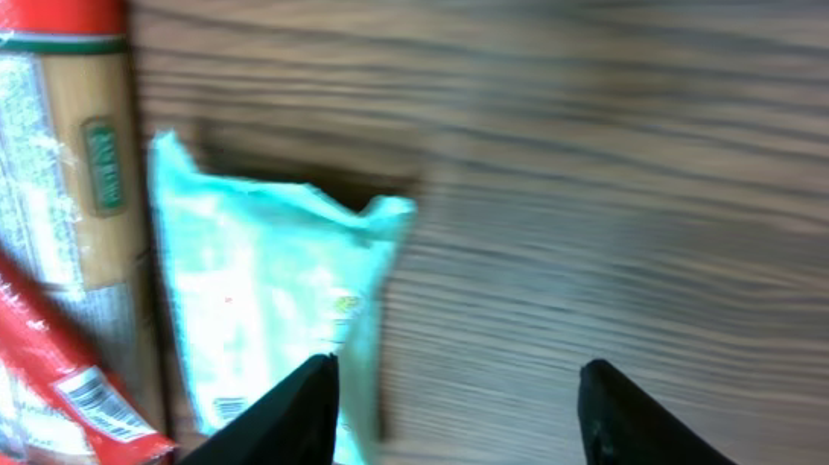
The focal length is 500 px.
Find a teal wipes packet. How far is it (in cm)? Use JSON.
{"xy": [276, 259], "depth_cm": 14.6}
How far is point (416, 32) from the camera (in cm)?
13.6
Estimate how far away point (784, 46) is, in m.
0.119
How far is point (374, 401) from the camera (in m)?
0.190
